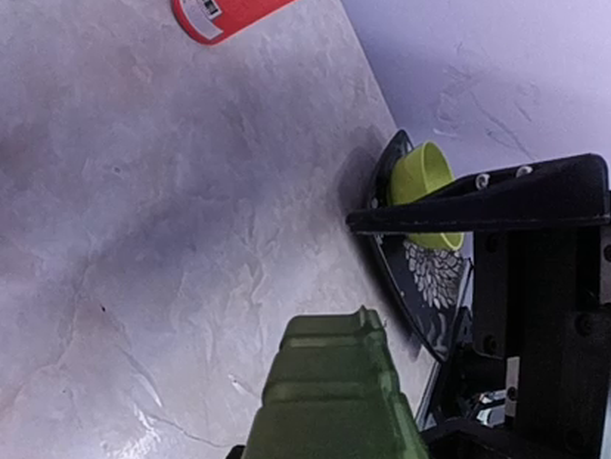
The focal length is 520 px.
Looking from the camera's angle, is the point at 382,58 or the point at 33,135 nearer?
the point at 33,135

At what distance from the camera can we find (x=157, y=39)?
0.300 metres

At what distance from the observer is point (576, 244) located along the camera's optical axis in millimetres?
160

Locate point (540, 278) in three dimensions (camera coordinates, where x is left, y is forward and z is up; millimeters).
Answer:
(-84, 173, -18)

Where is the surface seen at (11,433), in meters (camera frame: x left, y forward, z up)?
(0.113, 0.169, -0.079)

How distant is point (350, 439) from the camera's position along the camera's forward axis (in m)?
0.066

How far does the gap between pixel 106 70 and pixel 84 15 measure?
34 mm

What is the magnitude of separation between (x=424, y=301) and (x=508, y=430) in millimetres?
352

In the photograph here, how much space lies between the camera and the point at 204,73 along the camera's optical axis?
0.332 meters

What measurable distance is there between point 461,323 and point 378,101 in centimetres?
28.8

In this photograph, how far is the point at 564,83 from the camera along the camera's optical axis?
59.7 cm

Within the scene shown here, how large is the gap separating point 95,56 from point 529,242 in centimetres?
23.0

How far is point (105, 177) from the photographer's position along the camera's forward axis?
0.244 meters

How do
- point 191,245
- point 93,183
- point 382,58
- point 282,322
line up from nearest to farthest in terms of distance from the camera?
point 93,183
point 191,245
point 282,322
point 382,58

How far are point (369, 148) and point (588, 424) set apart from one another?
423 mm

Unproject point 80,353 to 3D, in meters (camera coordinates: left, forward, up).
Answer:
(0.097, 0.207, -0.054)

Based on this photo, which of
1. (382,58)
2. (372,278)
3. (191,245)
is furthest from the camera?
(382,58)

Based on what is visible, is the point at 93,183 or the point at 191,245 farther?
the point at 191,245

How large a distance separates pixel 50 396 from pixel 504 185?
0.619 feet

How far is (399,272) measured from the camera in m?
0.488

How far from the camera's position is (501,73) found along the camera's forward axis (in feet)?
2.056

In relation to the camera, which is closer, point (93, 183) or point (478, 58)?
point (93, 183)

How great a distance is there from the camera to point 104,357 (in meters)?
0.217
